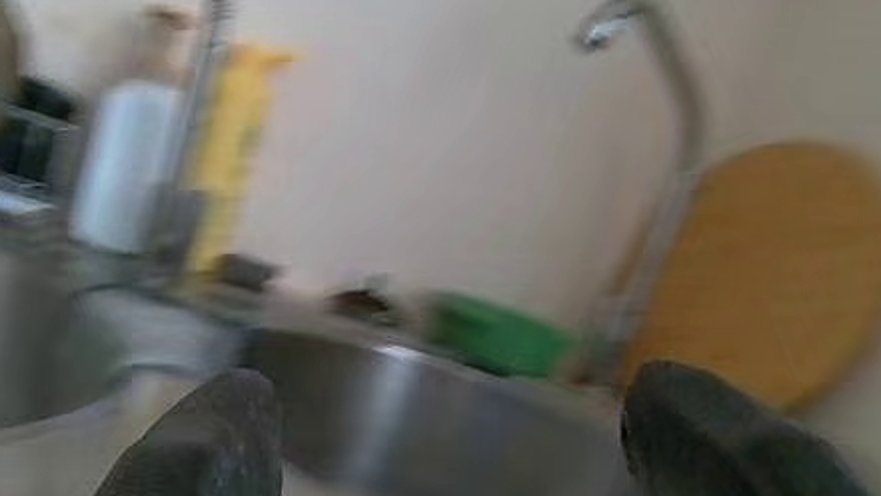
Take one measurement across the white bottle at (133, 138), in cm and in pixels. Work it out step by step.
Physical size: about 18.5 cm
Edge pixels: (106, 249), (166, 8)
Apparent size = sqrt((166 - 106)^2 + (249 - 8)^2) = 248 px
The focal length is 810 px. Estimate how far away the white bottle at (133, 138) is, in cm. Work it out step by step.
Depth = focal length * physical size / apparent size = 810 * 18.5 / 248 = 60.4 cm
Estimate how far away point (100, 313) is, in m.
0.490
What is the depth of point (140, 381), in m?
0.402
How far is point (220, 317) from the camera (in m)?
0.551
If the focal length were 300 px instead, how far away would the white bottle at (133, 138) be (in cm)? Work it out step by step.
Depth = focal length * physical size / apparent size = 300 * 18.5 / 248 = 22.4 cm
